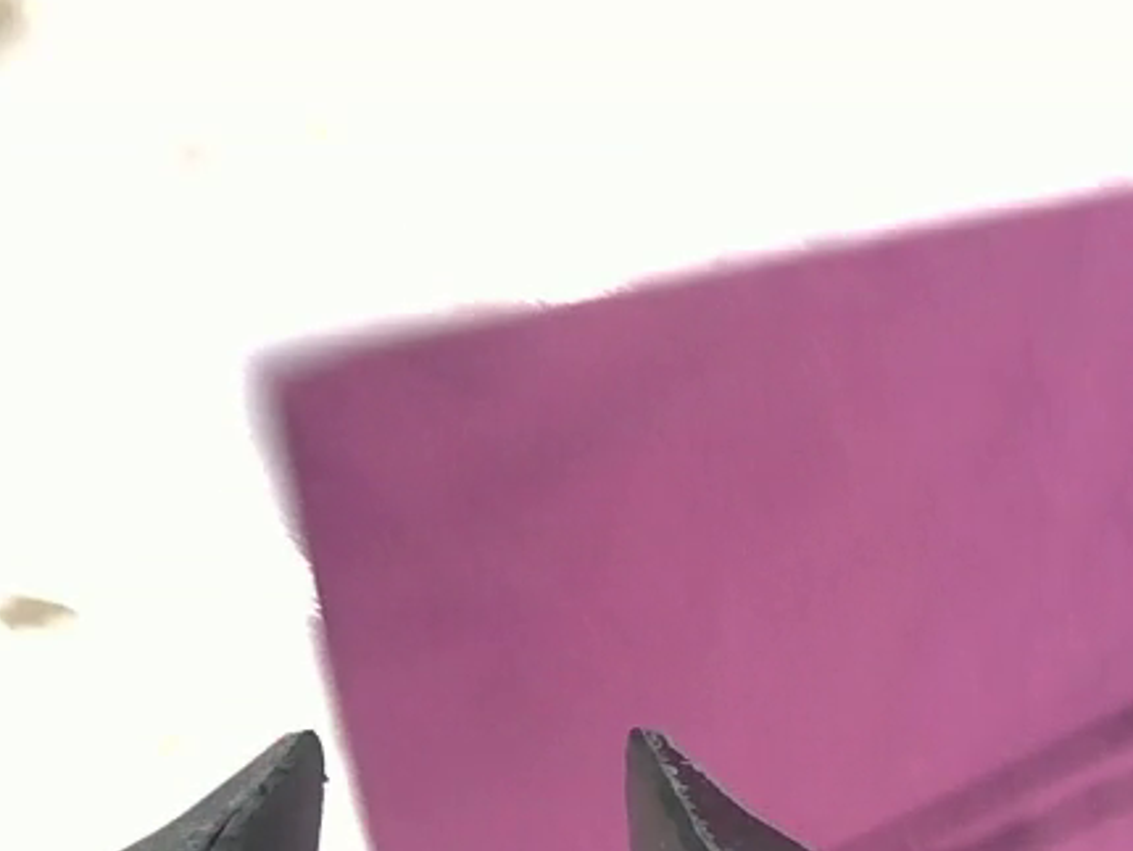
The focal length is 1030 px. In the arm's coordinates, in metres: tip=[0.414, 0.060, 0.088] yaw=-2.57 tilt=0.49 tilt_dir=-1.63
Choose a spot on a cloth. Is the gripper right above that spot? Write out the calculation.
Cloth: pixel (957, 528)
Spot straight below the gripper: (382, 543)
Gap right in the image ~ 0.146 m
Gap up in the image ~ -0.014 m
Image right, in the arm's axes = (cos(yaw), sin(yaw)) = (cos(-2.57), sin(-2.57)) = (-0.841, -0.541)
Image up, in the arm's axes = (-sin(yaw), cos(yaw)) = (0.541, -0.841)
Move = gap right * image right + gap up * image up = 0.146 * (-0.841, -0.541) + (-0.014) * (0.541, -0.841) = (-0.130, -0.067) m
New position = tip + move = (0.414, 0.060) + (-0.130, -0.067) = (0.284, -0.007) m
Length of the move = sqrt((-0.130)**2 + (-0.067)**2) = 0.146 m
Lined up (within 0.02 m)? 0.146 >= 0.02, so no
